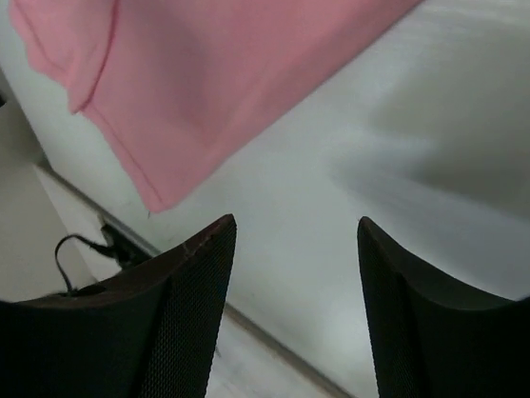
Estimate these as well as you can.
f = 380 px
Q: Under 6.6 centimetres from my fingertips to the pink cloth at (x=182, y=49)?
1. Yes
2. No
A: 2
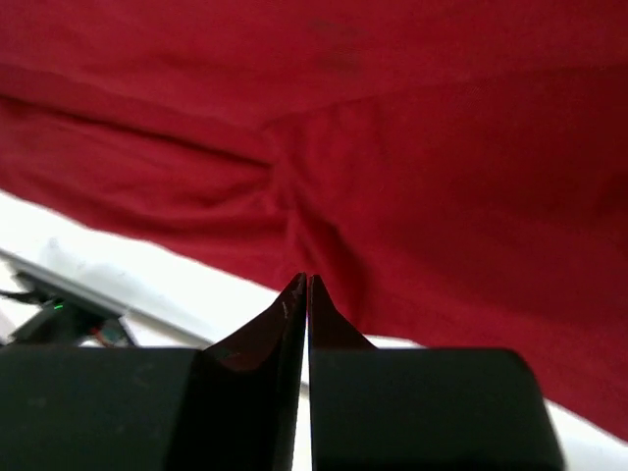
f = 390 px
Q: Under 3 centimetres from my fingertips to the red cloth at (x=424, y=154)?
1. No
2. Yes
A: 1
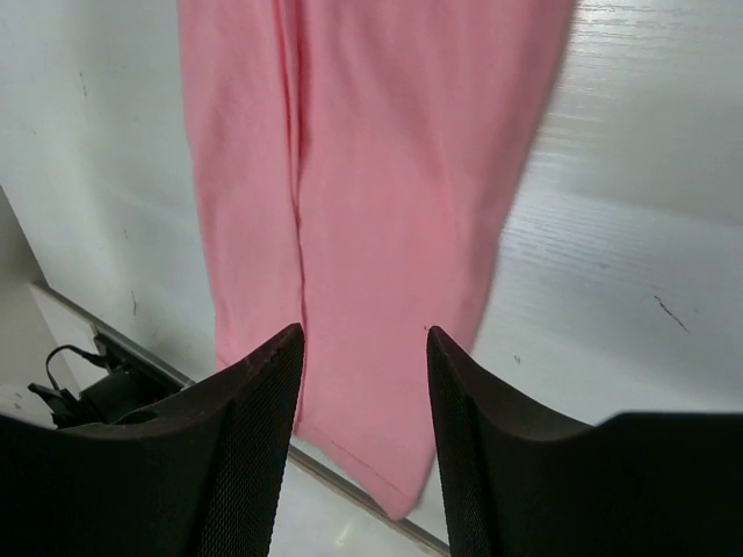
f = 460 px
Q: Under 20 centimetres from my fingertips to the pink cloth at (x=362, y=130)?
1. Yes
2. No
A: 1
